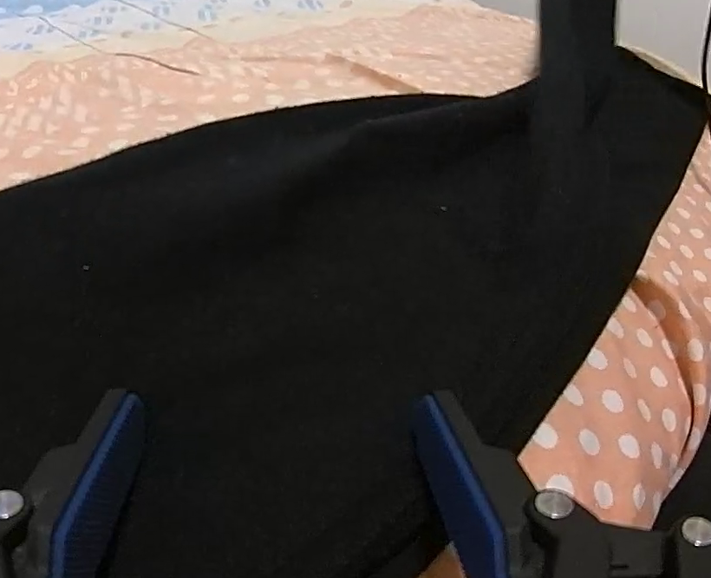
Tell me how far into the scene the point at (122,20) sits, measured from the camera.
46 centimetres

Which of the point at (3,250) or the point at (432,55) is the shorter distance from the camera?
the point at (3,250)

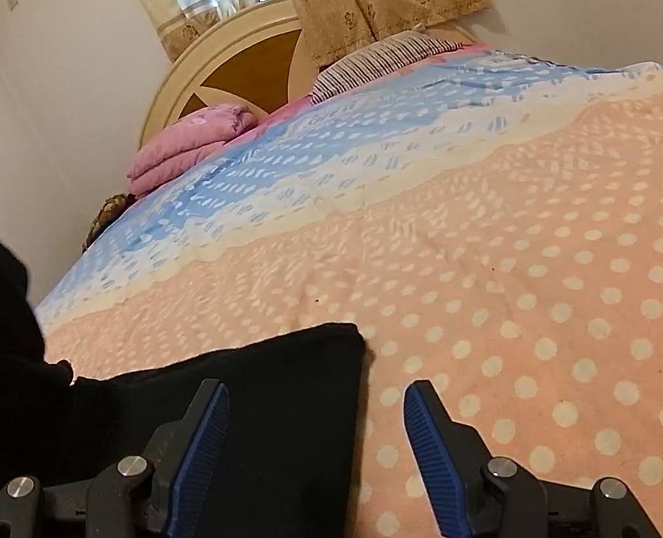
Tell me how far into the scene the point at (488,74) sits, measured from the camera.
73 centimetres

Which of the point at (377,193) or the point at (563,264) is the shorter distance from the camera?
the point at (563,264)

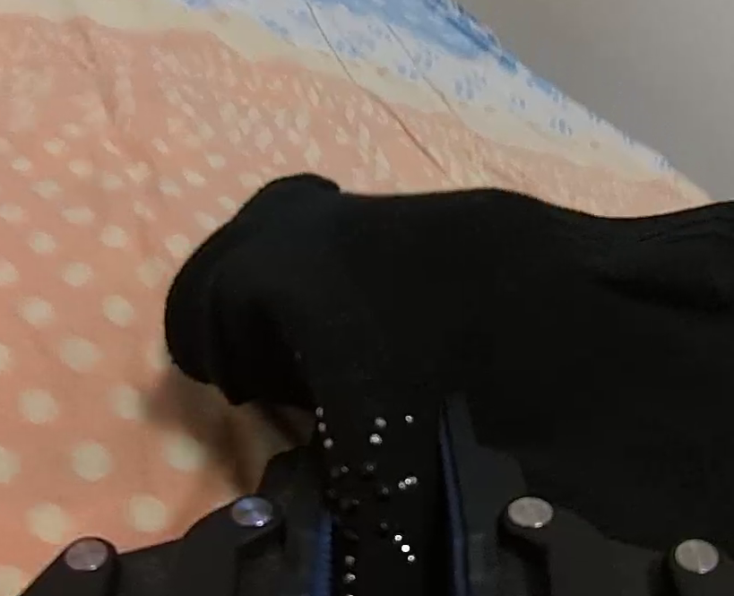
Tell me how far into the scene the point at (115,530) sits, measured from the camera.
11 centimetres

Which of the point at (53,79) or the point at (401,432) is the shorter distance from the camera?
the point at (401,432)

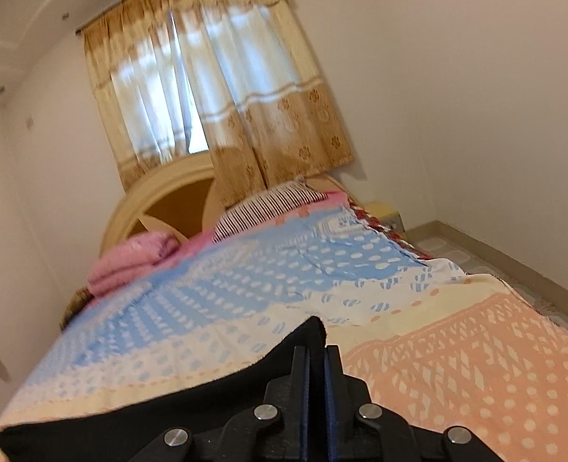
Tell me how far into the scene the point at (185,56) sits, measured from the camera.
163 centimetres

Which of the point at (396,171) or the point at (429,98) is the shorter distance from the camera?
the point at (429,98)

